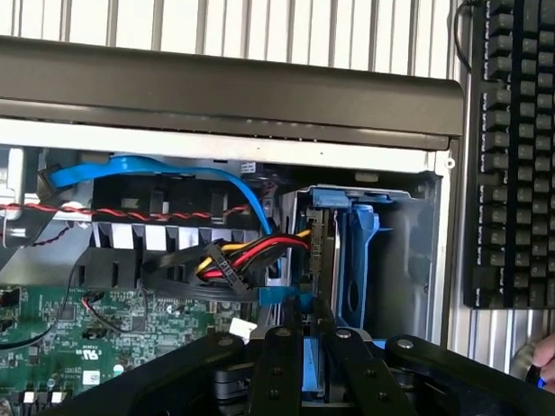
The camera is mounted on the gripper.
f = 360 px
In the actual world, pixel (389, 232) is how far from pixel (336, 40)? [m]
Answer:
0.211 metres
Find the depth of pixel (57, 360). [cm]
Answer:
29.5 centimetres
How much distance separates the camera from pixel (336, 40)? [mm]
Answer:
338 millimetres
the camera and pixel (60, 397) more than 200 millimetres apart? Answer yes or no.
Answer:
Yes
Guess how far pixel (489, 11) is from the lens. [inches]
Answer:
12.6 inches
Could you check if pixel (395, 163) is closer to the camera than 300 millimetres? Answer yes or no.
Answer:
Yes
